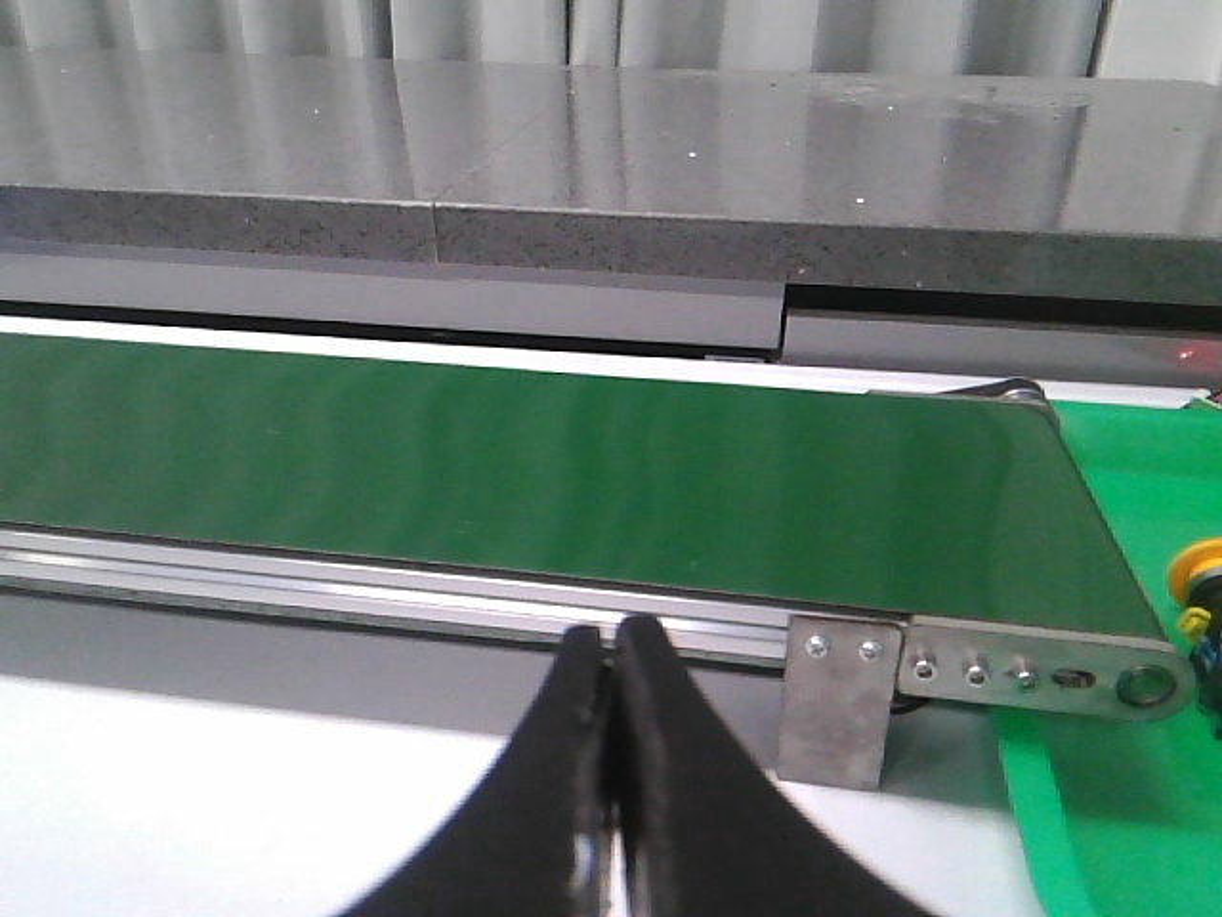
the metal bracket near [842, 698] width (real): 3.3cm
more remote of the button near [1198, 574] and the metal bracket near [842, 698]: The button
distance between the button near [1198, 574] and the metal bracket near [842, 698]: 17.7cm
